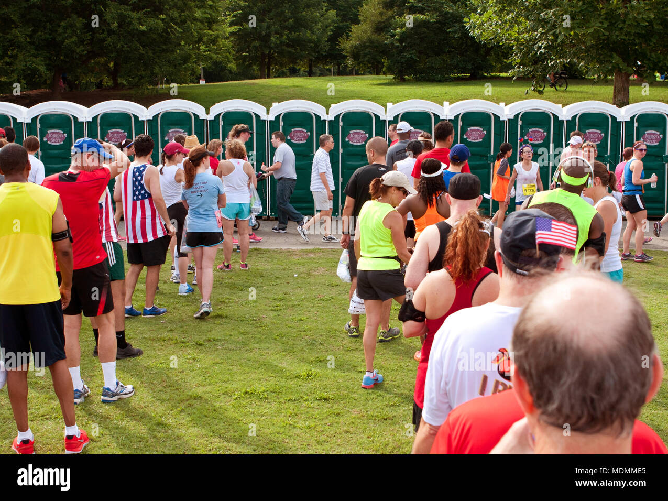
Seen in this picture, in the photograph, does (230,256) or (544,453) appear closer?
(544,453)

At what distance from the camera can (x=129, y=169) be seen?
6585 millimetres

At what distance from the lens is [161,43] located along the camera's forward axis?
2457cm

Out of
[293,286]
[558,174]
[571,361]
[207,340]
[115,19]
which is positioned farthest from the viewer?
[115,19]

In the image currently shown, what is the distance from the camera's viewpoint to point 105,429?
14.9 ft

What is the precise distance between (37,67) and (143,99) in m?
6.26

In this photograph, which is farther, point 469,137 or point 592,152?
point 469,137

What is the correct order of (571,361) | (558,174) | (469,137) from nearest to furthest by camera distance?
(571,361), (558,174), (469,137)

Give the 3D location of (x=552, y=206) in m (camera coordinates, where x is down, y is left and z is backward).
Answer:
(-0.20, -1.01, -2.81)

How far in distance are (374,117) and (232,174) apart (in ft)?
18.1

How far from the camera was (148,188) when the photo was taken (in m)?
6.59

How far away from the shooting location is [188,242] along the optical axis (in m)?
7.14

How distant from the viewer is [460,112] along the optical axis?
1382cm

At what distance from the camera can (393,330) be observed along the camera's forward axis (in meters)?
6.58

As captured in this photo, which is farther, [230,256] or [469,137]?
[469,137]

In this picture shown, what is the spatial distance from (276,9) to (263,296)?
37.3 meters

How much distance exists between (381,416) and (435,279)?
2.06m

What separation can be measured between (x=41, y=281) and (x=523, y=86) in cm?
3405

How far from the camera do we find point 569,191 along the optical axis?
4.35 meters

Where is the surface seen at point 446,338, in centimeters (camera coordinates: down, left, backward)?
(32, -41, -226)

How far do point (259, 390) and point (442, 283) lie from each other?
269cm

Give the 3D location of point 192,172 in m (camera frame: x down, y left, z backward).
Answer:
(-0.92, 1.66, -7.17)

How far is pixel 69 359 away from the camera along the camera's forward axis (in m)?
4.85
